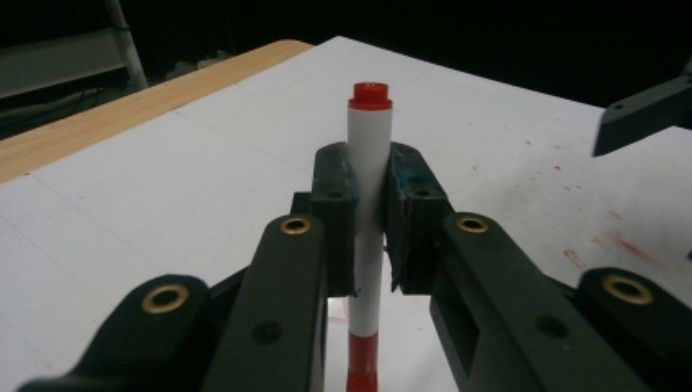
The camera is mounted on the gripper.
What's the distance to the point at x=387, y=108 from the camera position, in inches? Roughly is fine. 4 inches
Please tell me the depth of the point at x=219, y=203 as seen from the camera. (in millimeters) 241 millimeters
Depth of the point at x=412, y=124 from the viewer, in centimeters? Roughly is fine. 34 centimeters
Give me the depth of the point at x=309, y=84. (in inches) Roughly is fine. 15 inches
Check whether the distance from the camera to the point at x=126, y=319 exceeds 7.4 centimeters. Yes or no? no
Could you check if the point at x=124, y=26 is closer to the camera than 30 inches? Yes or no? no
